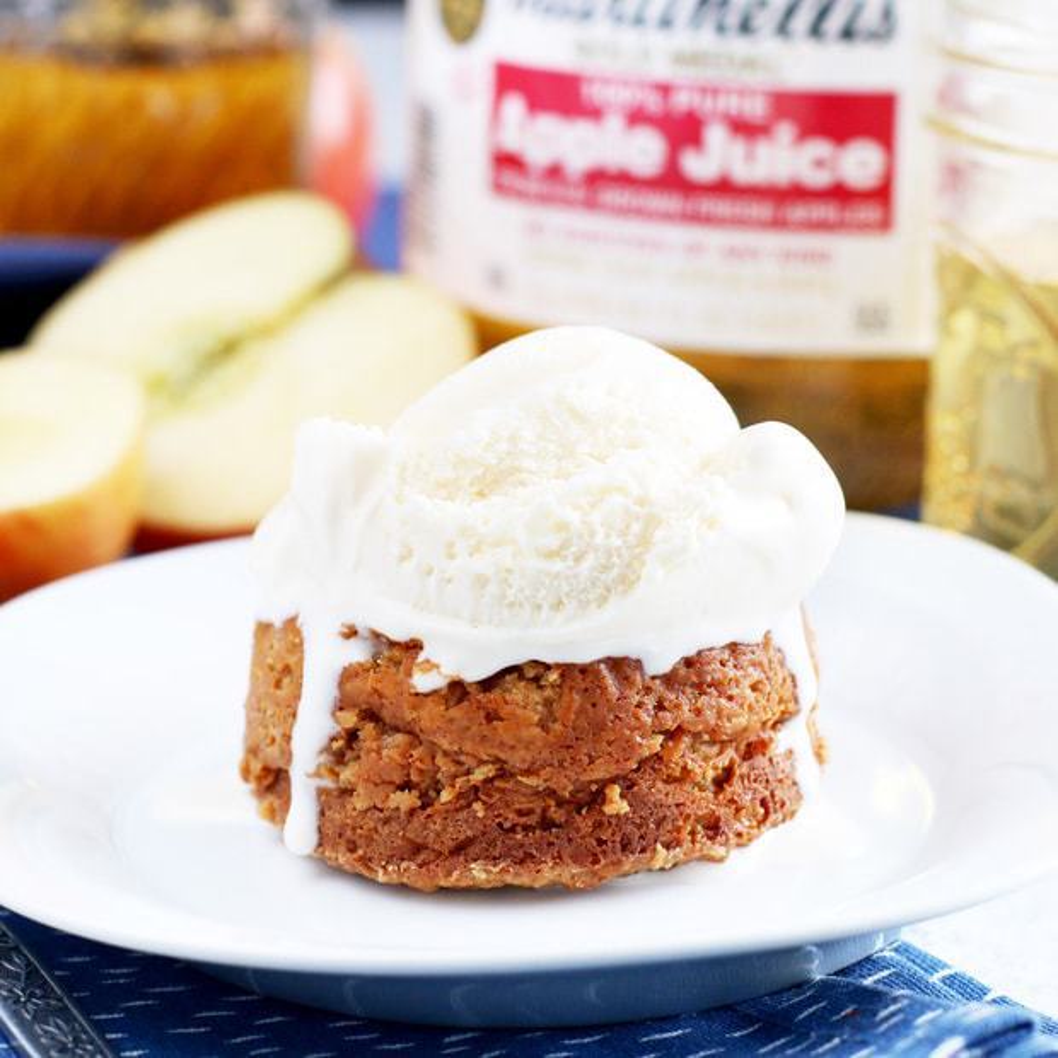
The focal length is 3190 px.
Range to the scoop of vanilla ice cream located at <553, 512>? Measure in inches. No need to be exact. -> 16 inches
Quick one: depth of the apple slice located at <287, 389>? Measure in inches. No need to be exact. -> 22 inches
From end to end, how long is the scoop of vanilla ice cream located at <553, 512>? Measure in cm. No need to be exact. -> 7 centimeters
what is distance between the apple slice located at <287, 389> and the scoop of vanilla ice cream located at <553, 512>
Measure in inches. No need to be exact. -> 7 inches
